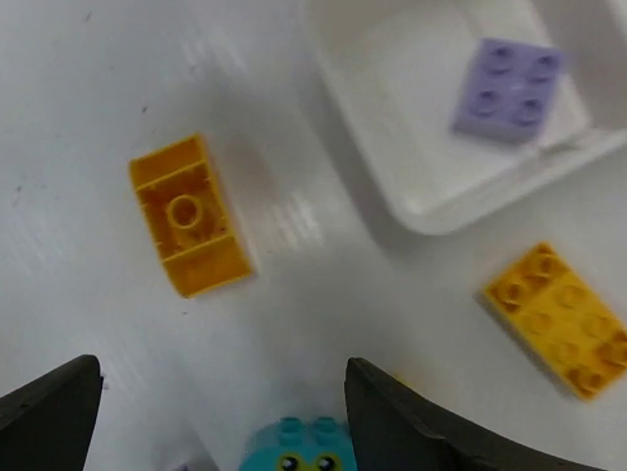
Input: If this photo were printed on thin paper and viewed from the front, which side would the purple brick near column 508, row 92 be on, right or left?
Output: right
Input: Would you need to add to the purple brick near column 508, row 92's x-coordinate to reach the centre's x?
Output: no
